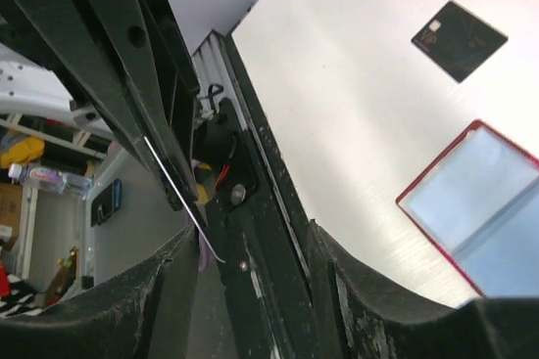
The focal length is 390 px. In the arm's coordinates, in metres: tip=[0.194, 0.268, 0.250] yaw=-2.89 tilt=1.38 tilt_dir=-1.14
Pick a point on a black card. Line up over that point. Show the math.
Black card: pixel (457, 40)
Going straight down, the gripper lands at: (464, 296)
Offset right in the picture ≈ 0.047 m
Offset up in the picture ≈ 0.236 m
Picture right, in the arm's axes = (cos(yaw), sin(yaw)) = (cos(-2.89), sin(-2.89)) = (-0.969, -0.249)
Picture up, in the arm's axes = (-sin(yaw), cos(yaw)) = (0.249, -0.969)
Move = offset right · picture right + offset up · picture up = 0.047 · (-0.969, -0.249) + 0.236 · (0.249, -0.969) = (0.013, -0.240) m
Target = tip + move = (0.194, 0.268) + (0.013, -0.240) = (0.207, 0.028) m
Length of the move = √(0.013² + (-0.240)²) = 0.240 m
Lined up before moving (within 0.02 m)? 0.240 ≥ 0.02, so no
